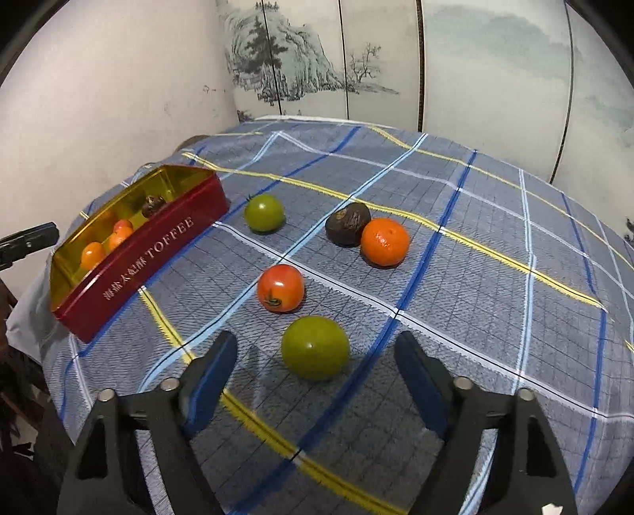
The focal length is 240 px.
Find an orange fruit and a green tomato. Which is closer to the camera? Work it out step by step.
Orange fruit: at (384, 238), depth ~ 17.1 cm
Green tomato: at (316, 347), depth ~ 11.4 cm
Comparison: 11.4 < 17.1
Answer: green tomato
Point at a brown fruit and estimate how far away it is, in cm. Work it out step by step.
Pixel: (346, 224)
Endpoints: (337, 244), (357, 202)
Size in the image = sqrt((357 - 337)**2 + (244 - 202)**2) = 47 px
Actual size ~ 4.0 cm
Depth = focal length * actual size / size in the image = 240 * 4.0 / 47 = 20.4 cm
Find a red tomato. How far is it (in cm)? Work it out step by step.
Pixel: (280, 285)
Endpoints: (280, 264), (280, 312)
Size in the image = 312 - 264 = 48 px
Actual size ~ 3.1 cm
Depth = focal length * actual size / size in the image = 240 * 3.1 / 48 = 15.5 cm
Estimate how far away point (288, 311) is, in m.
0.167
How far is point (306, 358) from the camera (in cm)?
11.4
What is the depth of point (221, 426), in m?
0.111
